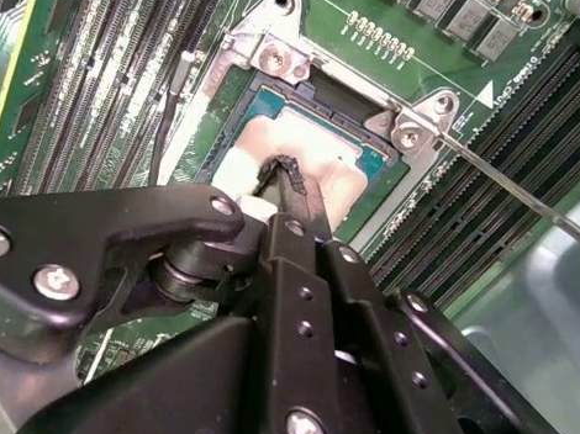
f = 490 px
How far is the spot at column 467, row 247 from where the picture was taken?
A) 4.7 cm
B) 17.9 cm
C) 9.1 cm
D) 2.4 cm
B
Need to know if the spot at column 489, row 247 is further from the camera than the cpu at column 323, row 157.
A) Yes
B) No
A
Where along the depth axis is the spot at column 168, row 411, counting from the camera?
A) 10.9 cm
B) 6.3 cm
B
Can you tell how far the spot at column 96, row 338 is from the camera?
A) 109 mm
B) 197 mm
B
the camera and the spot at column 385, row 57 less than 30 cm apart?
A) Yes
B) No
A
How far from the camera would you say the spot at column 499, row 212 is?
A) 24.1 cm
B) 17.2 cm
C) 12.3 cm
B
